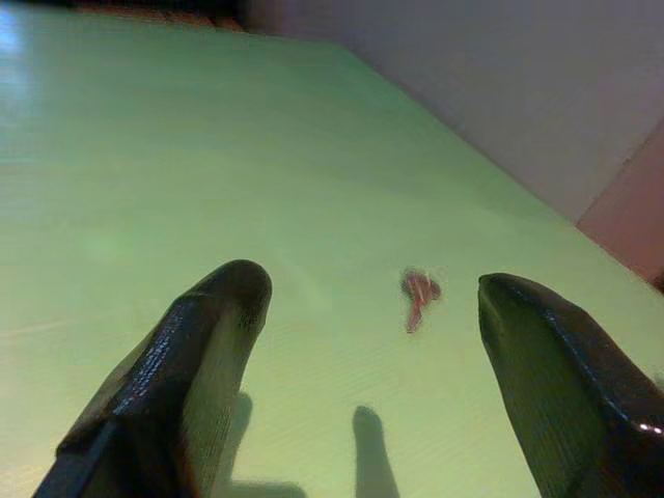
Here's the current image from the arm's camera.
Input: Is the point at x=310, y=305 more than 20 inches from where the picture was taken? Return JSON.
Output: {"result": false}
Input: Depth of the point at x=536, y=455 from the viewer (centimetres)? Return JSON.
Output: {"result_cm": 7.5}
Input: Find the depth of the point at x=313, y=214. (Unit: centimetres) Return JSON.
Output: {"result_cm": 28.7}
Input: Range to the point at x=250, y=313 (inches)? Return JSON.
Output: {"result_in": 3.6}
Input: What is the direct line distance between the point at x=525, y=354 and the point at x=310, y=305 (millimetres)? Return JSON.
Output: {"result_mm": 154}
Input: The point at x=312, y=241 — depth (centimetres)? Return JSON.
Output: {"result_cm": 26.6}
